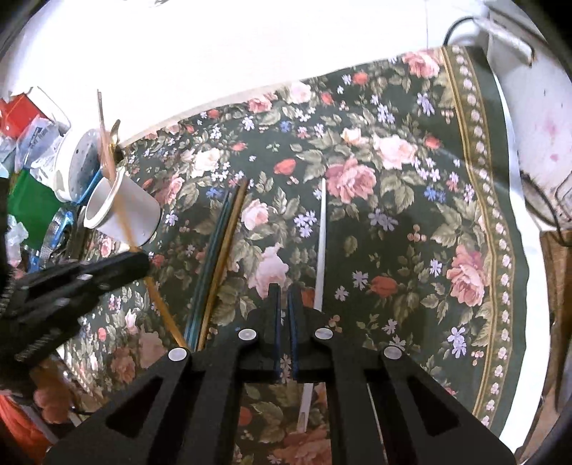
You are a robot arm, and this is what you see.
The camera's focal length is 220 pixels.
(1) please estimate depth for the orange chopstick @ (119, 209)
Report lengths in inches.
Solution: 8.8
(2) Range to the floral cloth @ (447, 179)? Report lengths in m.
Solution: 0.186
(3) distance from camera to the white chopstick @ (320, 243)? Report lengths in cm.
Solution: 19.6
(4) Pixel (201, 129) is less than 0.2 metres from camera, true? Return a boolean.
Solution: False
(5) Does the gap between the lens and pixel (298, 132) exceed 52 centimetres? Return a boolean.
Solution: False
